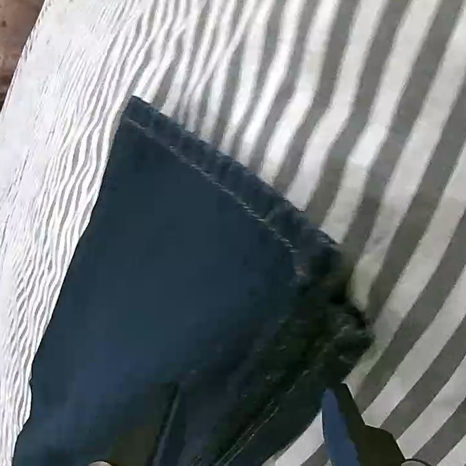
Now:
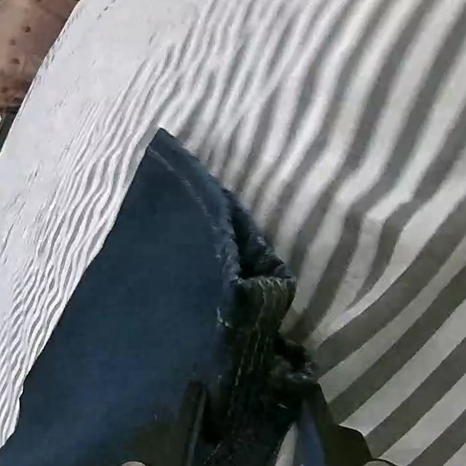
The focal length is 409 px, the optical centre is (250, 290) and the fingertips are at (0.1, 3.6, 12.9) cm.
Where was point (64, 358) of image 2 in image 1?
[70, 336]
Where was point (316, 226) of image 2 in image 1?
[292, 170]
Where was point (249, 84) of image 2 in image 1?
[216, 42]
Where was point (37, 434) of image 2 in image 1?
[52, 417]
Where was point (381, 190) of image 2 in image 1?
[355, 128]
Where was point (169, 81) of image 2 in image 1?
[140, 50]
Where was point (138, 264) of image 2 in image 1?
[129, 233]
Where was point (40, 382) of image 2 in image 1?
[49, 364]
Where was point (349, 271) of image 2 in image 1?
[331, 215]
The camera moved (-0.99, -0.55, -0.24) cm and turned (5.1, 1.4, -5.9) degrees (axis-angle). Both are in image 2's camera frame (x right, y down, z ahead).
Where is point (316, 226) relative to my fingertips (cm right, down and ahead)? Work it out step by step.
Match in image 1: (292, 170)
Lens distortion: small
Without the rotation = (292, 170) rotated by (-5.1, -1.4, 5.9) degrees = (291, 213)
Disparity in x = 291 - 316 = -25 px
Pixels from centre = 291 - 250 = 41 px
Depth = (focal length × move right - pixels from centre × move ahead) / disparity = (409 × (-0.99) - 41 × (-0.24)) / (-25) = (-404.91 - (-9.84)) / (-25) = -395.07 / (-25) = 15.8 cm
Right of the camera = (x - centre x) × depth / focal length = (316 - 250) × 15.8 / 409 = 2.5 cm
Down from the camera = (y - centre y) × depth / focal length = (226 - 290) × 15.8 / 409 = -2.5 cm
Offset = (right, down, depth) - fingertips = (2.5, -2.5, 15.8) - (0.1, 3.6, 12.9) = (2.4, -6.1, 2.9) cm
Would the fingertips close on that exact spot? no
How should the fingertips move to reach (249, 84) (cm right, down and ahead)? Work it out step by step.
Match in image 1: (216, 42)
Lens distortion: large, but it has little effect on this depth
Without the rotation = (216, 42) rotated by (-5.1, -1.4, 5.9) degrees = (230, 86)
Disparity in x = 230 - 249 = -19 px
Pixels from centre = 230 - 250 = -20 px
Depth = (focal length × move right - pixels from centre × move ahead) / disparity = (409 × (-0.99) - (-20) × (-0.24)) / (-19) = (-404.91 - 4.8) / (-19) = -409.71 / (-19) = 21.6 cm
Right of the camera ≈ -0.1 cm
Down from the camera ≈ -12.0 cm
Offset = (right, down, depth) - fingertips = (-0.1, -12.0, 21.6) - (0.1, 3.6, 12.9) = (-0.2, -15.6, 8.7) cm
Would the fingertips close on that exact spot? no
